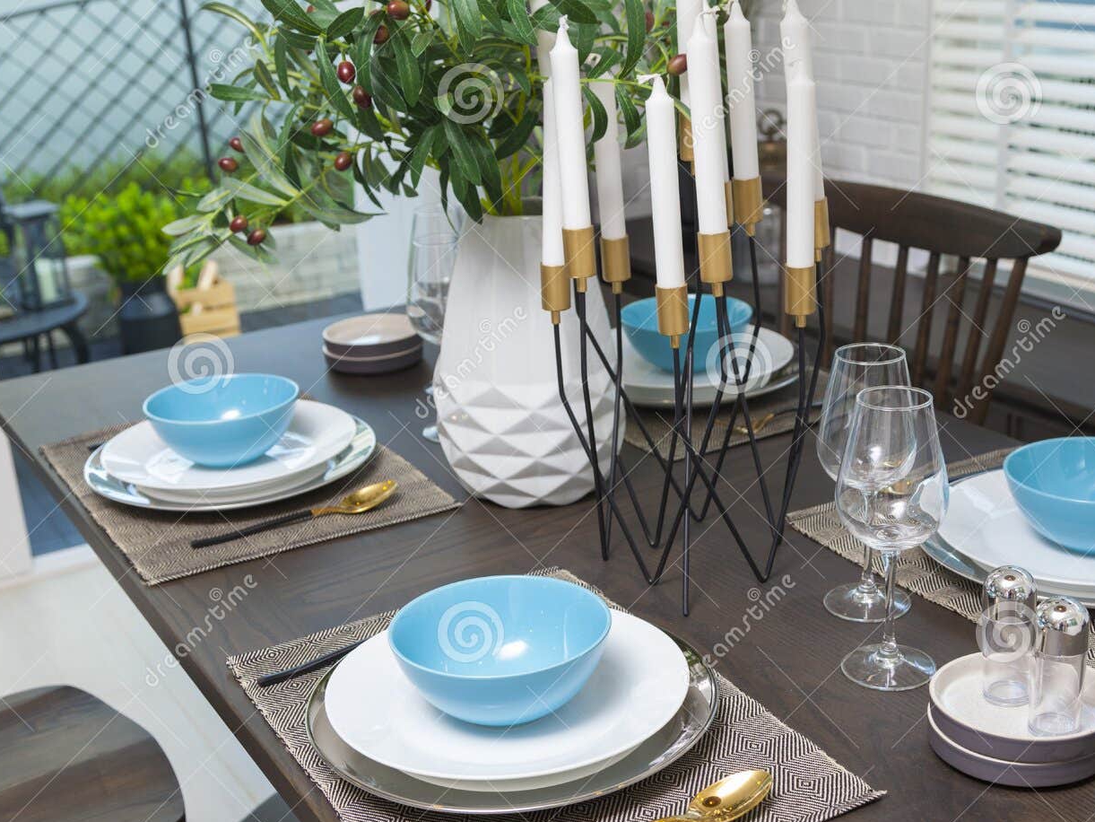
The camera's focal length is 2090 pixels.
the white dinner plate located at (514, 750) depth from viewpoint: 1.49 m
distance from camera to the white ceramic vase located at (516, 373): 1.91 m
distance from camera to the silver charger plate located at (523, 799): 1.46 m
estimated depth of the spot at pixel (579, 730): 1.51 m
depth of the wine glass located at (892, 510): 1.59 m
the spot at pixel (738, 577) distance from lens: 1.80 m
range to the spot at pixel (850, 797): 1.46 m
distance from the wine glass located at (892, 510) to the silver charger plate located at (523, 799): 0.37 m
